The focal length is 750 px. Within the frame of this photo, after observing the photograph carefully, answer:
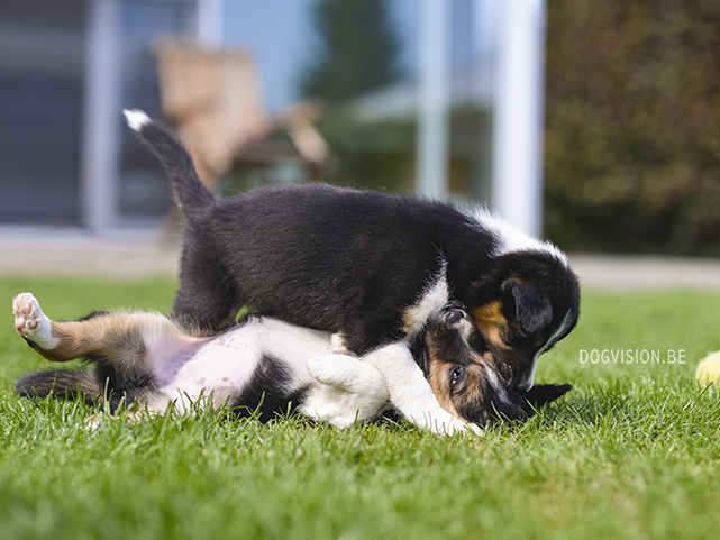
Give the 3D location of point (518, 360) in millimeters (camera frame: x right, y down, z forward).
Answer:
(509, 292, 2416)

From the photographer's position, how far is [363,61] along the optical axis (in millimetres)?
8899

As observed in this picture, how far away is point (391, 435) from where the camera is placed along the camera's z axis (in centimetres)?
216

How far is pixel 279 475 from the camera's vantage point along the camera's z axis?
169 cm

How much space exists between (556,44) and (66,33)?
23.4 ft

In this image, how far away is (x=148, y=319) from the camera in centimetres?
246

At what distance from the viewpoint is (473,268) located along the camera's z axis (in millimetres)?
2483

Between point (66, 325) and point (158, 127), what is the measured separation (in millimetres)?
1047

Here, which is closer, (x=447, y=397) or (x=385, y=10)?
(x=447, y=397)

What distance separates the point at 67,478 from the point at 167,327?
3.14 feet

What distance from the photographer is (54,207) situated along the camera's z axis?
10317mm

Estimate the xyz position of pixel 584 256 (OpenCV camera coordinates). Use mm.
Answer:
(3484, -209, 11667)

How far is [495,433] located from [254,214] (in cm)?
109

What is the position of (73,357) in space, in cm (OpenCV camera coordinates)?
(-89, 27, 234)

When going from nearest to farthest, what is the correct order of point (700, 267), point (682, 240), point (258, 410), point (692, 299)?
1. point (258, 410)
2. point (692, 299)
3. point (700, 267)
4. point (682, 240)

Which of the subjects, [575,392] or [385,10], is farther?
[385,10]

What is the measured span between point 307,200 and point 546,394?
103 centimetres

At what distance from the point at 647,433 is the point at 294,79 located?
25.3ft

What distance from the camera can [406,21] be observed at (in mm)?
8594

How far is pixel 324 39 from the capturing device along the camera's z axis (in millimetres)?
8820

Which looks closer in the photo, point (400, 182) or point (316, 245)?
point (316, 245)

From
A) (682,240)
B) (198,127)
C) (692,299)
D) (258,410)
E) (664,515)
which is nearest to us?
(664,515)

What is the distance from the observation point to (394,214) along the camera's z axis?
250 centimetres
